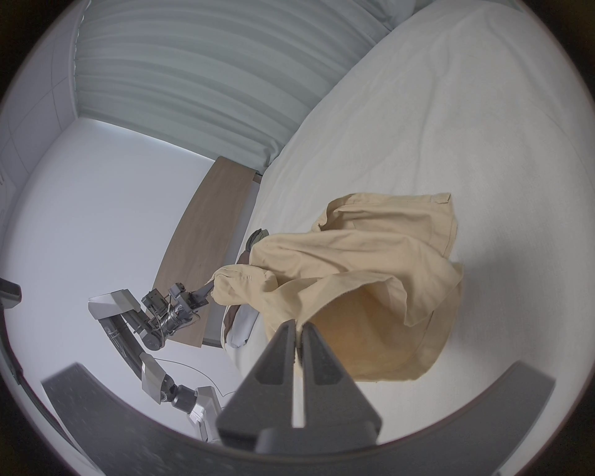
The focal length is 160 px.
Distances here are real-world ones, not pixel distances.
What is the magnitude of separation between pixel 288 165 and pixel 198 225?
2.524 ft

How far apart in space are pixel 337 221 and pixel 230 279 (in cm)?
24.5

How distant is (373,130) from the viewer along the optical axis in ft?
0.979

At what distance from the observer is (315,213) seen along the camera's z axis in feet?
1.294

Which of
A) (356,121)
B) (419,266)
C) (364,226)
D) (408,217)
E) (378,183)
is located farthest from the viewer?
(356,121)

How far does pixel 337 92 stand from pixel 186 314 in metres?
1.086

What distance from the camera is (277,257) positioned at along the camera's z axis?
276 mm

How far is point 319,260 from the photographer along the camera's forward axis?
22.1 centimetres

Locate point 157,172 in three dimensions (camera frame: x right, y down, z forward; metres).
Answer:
(-1.182, -0.559, 1.039)

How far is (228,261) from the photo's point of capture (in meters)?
1.091

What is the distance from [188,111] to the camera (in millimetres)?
910

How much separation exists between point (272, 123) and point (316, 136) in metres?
0.689

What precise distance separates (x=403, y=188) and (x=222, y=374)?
132.5cm

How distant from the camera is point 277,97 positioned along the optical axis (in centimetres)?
87.5

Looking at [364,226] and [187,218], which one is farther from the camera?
[187,218]

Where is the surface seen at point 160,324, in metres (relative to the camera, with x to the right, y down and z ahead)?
(-0.352, 0.224, 0.306)

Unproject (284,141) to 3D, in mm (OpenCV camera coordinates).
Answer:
(-95, -788, 1191)

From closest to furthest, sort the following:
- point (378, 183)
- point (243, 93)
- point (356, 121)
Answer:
point (378, 183) → point (356, 121) → point (243, 93)

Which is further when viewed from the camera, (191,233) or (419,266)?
(191,233)

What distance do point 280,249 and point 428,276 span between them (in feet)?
0.693

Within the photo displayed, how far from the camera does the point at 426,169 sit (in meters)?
0.168

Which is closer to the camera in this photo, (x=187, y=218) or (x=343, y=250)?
(x=343, y=250)

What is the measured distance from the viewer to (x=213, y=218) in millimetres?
1123
